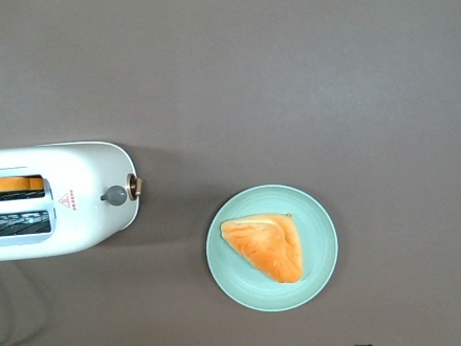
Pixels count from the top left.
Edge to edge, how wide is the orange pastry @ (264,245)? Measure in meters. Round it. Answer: 0.10 meters
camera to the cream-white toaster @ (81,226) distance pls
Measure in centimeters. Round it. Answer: 47 centimeters
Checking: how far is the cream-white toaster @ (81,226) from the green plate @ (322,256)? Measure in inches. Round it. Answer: 14 inches
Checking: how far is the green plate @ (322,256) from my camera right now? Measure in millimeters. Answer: 631 millimeters
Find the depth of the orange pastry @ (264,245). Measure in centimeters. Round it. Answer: 59 centimeters
